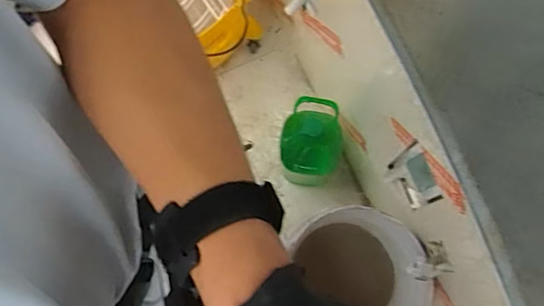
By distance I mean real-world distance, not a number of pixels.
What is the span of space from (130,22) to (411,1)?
48.3cm

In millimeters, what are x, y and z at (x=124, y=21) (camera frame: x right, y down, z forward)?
(-79, -70, 261)

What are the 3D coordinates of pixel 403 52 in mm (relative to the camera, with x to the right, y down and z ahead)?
(199, -152, 739)

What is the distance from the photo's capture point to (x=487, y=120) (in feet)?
1.95

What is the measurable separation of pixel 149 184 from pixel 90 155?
0.07 metres

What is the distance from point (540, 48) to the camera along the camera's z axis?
17.63 inches

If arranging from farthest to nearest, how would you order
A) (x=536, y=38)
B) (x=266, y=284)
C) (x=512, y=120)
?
(x=512, y=120) → (x=536, y=38) → (x=266, y=284)

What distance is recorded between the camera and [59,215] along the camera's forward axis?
27.8 centimetres

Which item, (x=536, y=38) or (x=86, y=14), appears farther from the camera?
(x=536, y=38)

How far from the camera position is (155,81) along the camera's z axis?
249mm

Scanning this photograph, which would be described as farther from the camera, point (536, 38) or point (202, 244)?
point (536, 38)

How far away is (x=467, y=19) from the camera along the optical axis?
0.54 m

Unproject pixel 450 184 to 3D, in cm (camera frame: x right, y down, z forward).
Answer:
(26.9, 4.7, 73.7)

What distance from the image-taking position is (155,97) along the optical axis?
24.9 cm

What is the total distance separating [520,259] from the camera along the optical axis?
0.64 m

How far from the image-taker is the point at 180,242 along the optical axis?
0.24 m

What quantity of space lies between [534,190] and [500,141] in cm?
6.9

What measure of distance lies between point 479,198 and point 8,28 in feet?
2.07

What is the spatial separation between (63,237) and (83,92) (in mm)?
85

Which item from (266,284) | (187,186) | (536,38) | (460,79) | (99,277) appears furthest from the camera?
(460,79)

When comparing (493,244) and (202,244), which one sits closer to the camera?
(202,244)

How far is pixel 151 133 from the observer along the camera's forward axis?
9.96 inches

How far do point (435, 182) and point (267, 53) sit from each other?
82.9 cm
